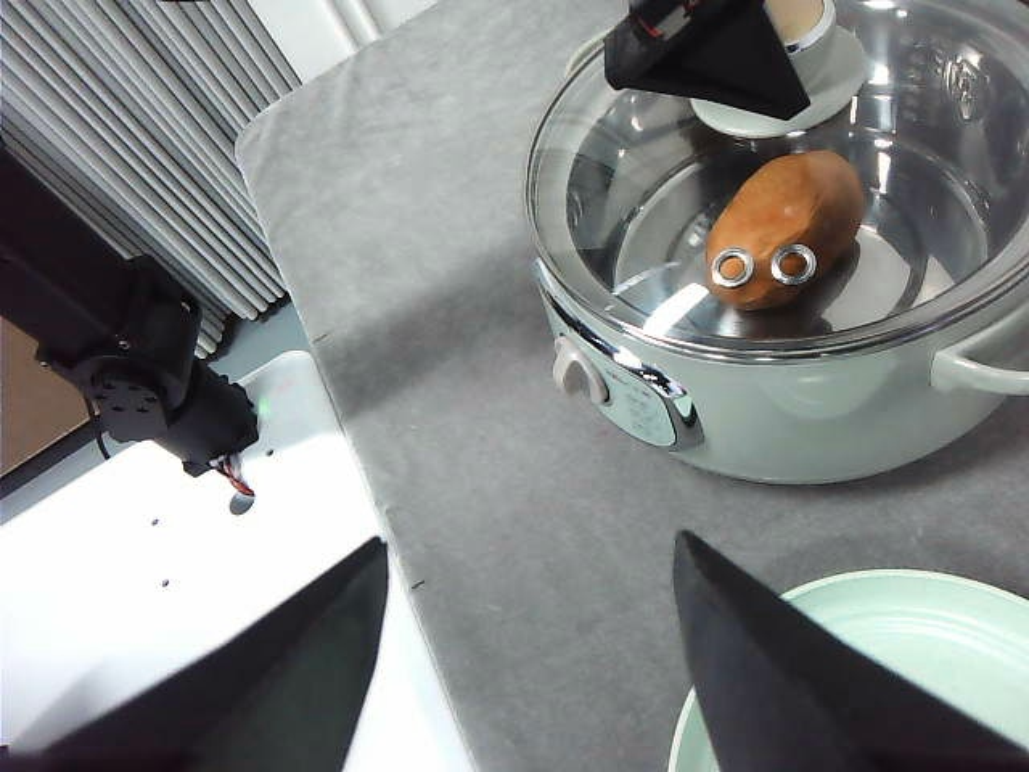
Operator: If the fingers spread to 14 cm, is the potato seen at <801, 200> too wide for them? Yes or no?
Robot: No.
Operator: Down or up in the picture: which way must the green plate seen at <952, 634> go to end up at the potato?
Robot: Up.
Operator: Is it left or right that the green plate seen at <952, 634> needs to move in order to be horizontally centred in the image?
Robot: Left.
